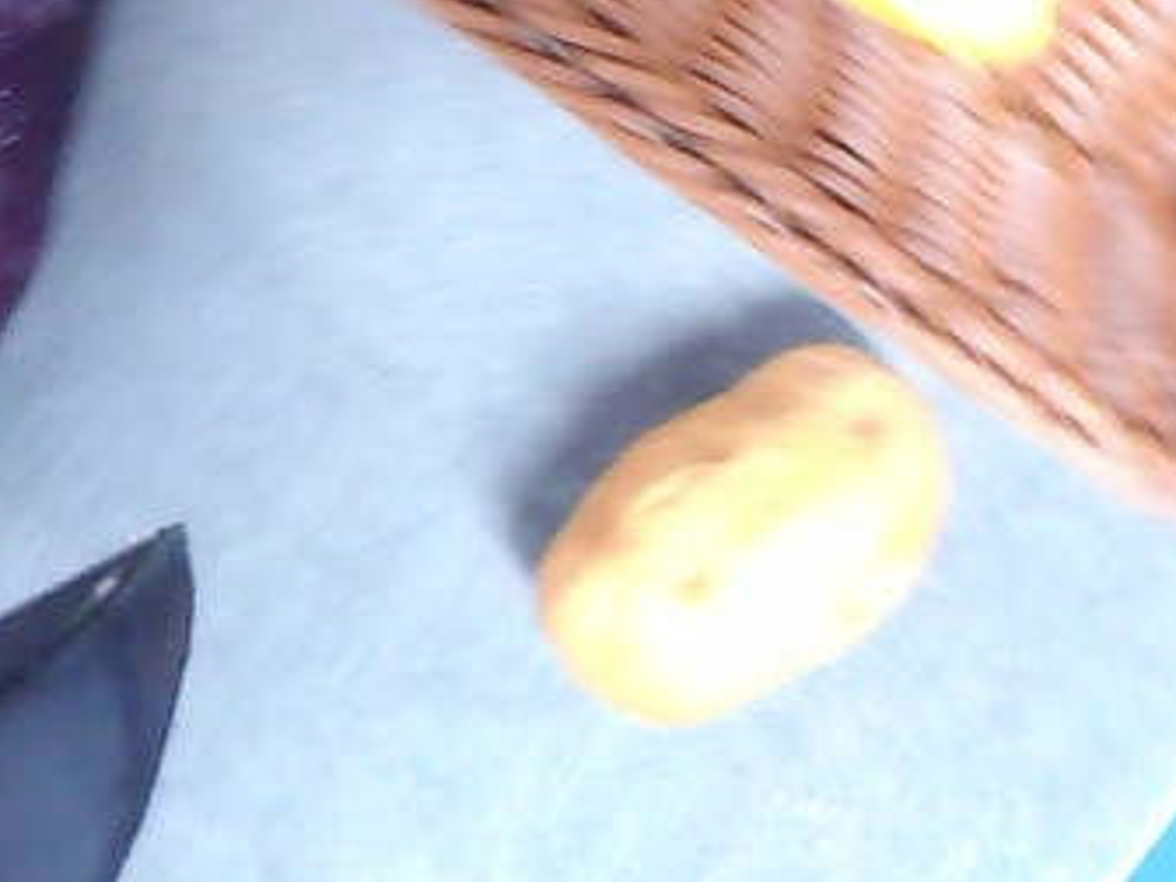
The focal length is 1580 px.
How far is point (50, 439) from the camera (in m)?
0.36
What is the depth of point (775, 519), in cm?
33.0
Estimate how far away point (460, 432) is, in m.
0.36
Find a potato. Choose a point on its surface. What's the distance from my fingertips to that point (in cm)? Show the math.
Where the fingertips would meet: pixel (722, 575), depth ≈ 13.3 cm
Potato: pixel (754, 533), depth ≈ 32.8 cm
Ahead = object depth − fingertip depth = 32.8 − 13.3 = 19.5 cm
Right of the fingertips ≈ 0.7 cm
Down from the fingertips ≈ 3.1 cm
Straight-line distance = √(ahead² + right² + down²) = √(19.5² + 0.7² + 3.1²) = 19.8 cm
